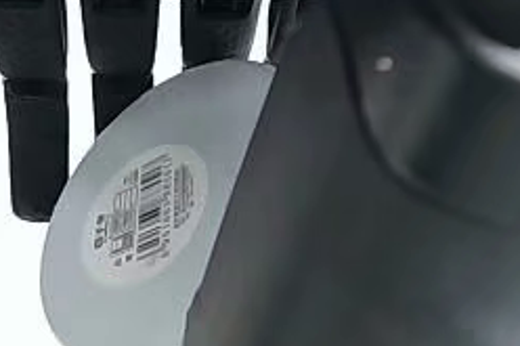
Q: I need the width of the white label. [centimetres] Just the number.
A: 3
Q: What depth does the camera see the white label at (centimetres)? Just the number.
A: 11
